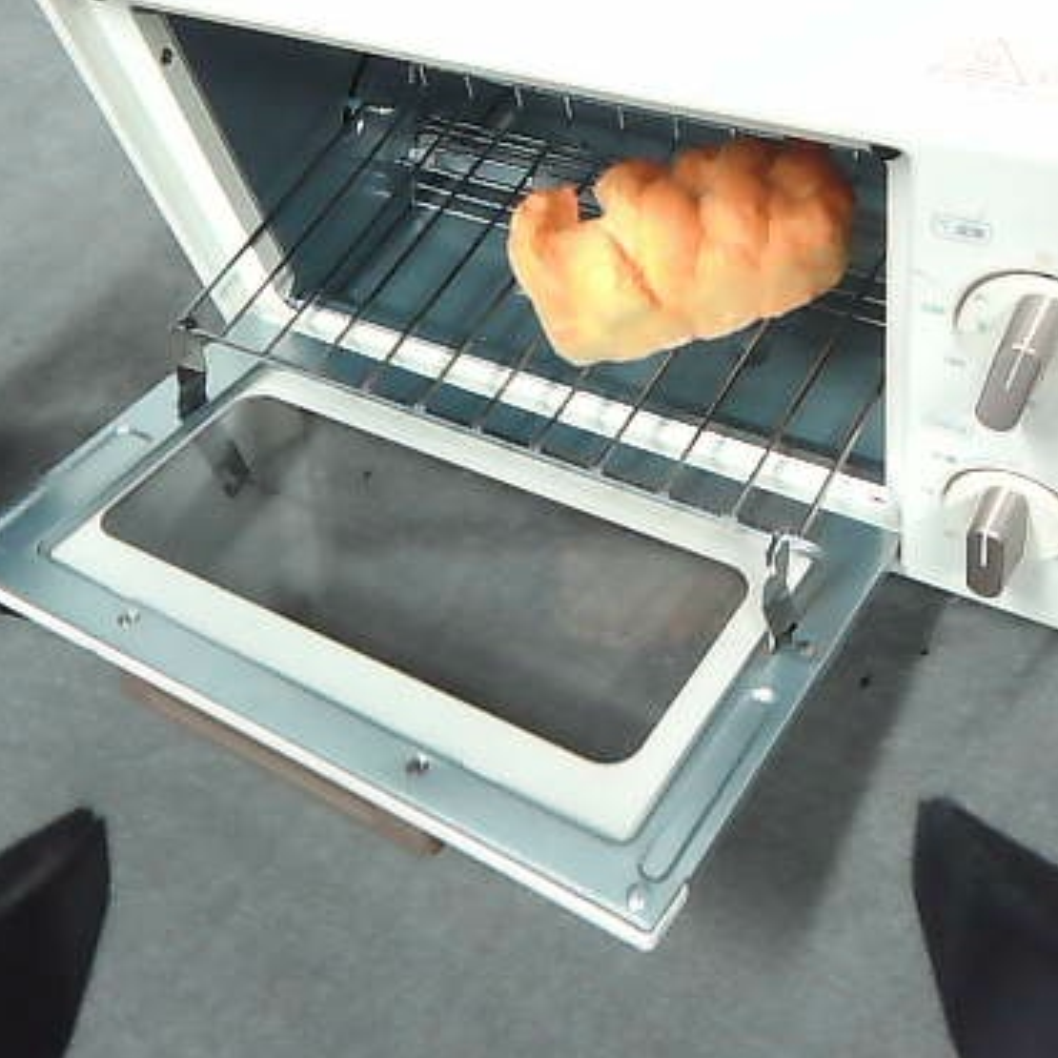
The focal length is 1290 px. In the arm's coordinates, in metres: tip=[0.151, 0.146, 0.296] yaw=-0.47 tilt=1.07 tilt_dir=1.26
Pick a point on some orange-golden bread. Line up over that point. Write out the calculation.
Orange-golden bread: pixel (687, 244)
Going straight down, the gripper lands: below the image
Offset right in the image ≈ 0.014 m
Offset up in the image ≈ 0.257 m
Image right, in the arm's axes = (cos(yaw), sin(yaw)) = (cos(-0.47), sin(-0.47)) = (0.892, -0.453)
Image up, in the arm's axes = (-sin(yaw), cos(yaw)) = (0.453, 0.892)
Move = offset right × image right + offset up × image up = 0.014 × (0.892, -0.453) + 0.257 × (0.453, 0.892) = (0.129, 0.223) m
New position = tip + move = (0.151, 0.146) + (0.129, 0.223) = (0.280, 0.369) m
Distance to move = √(0.129² + 0.223²) = 0.258 m
Lined up before the move (within 0.02 m)? 0.258 ≥ 0.02, so no
